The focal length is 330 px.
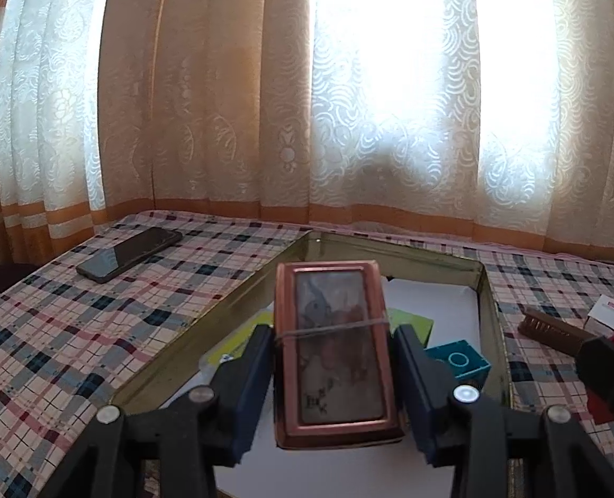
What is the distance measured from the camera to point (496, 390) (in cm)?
16.2

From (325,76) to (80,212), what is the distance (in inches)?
23.08

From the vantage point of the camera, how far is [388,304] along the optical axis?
0.994 ft

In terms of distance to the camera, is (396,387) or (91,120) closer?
(396,387)

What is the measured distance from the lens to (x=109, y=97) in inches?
18.55

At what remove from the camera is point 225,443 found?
0.067m

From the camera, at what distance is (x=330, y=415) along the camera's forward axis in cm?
9.3

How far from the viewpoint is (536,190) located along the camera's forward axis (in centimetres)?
42.0

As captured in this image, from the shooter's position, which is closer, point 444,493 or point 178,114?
point 444,493

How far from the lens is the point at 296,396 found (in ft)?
0.319

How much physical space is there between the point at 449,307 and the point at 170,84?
1.789 feet

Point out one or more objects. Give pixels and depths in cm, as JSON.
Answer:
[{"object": "teal box", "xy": [458, 359], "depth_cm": 17.9}, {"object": "black phone", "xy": [130, 254], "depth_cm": 39.5}, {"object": "copper-pink rectangular case", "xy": [335, 355], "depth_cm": 10.6}, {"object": "open gold tin box", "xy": [490, 312], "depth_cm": 23.5}, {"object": "brown brush", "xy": [548, 328], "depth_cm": 23.8}]

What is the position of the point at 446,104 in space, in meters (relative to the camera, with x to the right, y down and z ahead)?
(0.199, -0.211, 0.406)

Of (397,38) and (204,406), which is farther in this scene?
(397,38)

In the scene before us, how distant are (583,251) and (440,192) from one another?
1.023ft

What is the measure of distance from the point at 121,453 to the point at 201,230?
1.541 feet

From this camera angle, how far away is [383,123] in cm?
46.8

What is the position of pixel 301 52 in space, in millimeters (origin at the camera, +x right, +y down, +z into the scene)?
(-13, -288, 412)
